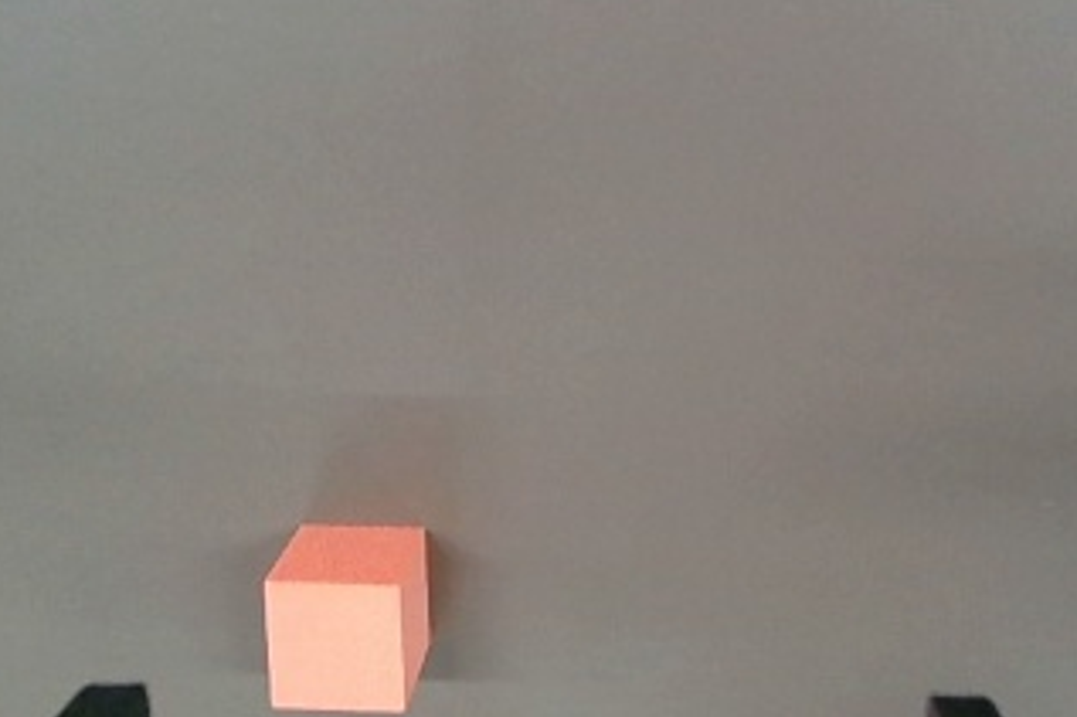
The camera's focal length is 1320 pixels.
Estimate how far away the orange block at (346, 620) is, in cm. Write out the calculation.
Actual size ~ 8.1 cm
Opposite edges: (346, 528), (346, 708)
Apparent size = 708 - 528 = 180 px
Depth = focal length * actual size / apparent size = 1320 * 8.1 / 180 = 59.4 cm
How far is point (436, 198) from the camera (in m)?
0.589
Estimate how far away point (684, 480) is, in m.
0.618
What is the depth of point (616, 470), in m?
0.617
